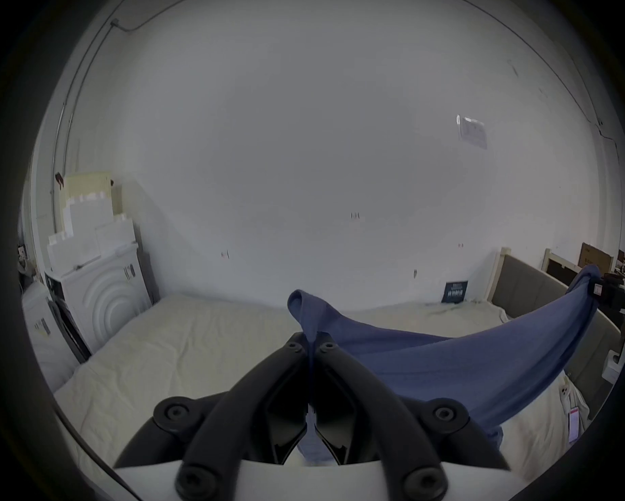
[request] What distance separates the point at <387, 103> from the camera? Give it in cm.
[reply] approx. 66.2cm
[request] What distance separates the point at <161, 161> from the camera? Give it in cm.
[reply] approx. 78.9cm
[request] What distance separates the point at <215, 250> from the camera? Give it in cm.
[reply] approx. 91.7cm
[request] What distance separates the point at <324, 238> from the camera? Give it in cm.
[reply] approx. 86.5cm
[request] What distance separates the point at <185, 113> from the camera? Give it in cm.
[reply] approx. 70.7cm
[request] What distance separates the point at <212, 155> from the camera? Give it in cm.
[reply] approx. 77.7cm
